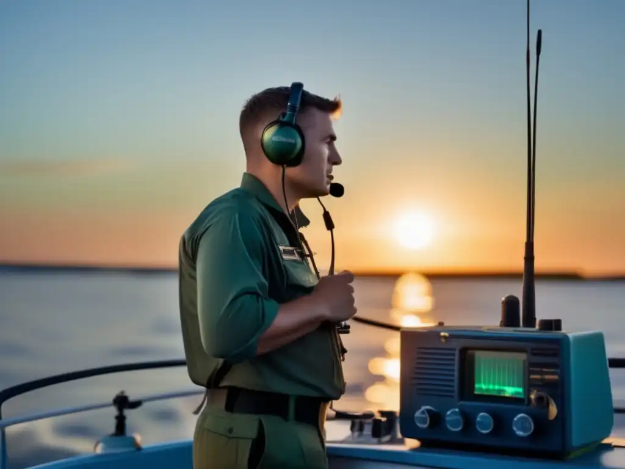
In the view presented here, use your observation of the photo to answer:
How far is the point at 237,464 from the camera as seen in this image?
1.79 metres

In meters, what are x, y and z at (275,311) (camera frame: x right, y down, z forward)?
(-0.06, 0.13, 1.70)

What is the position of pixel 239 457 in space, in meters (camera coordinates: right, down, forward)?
(-0.13, 0.40, 1.78)

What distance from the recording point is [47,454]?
9.34 meters

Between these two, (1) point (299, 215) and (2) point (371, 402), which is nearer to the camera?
(1) point (299, 215)

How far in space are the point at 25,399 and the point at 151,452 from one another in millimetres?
12975

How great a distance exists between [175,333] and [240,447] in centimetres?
2456

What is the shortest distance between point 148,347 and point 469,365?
2213 centimetres

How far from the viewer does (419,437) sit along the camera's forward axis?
215cm

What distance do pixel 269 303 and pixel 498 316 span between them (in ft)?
91.5

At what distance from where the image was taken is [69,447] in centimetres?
1002

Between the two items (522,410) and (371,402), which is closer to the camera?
(522,410)

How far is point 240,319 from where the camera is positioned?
5.41 ft

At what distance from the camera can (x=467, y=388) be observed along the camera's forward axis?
82.8 inches

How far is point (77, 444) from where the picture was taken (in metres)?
10.0

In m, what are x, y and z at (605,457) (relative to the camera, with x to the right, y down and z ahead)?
(0.60, 0.46, 2.05)

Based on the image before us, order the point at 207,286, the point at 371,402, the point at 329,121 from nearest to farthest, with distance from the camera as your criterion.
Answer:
the point at 207,286 → the point at 329,121 → the point at 371,402

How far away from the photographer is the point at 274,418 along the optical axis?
1802mm

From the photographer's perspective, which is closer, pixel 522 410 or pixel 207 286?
pixel 207 286

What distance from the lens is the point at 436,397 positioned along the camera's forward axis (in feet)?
6.98

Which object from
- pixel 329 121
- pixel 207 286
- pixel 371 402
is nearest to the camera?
pixel 207 286

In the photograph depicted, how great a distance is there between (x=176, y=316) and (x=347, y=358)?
575 inches

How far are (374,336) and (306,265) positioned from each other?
69.3 ft
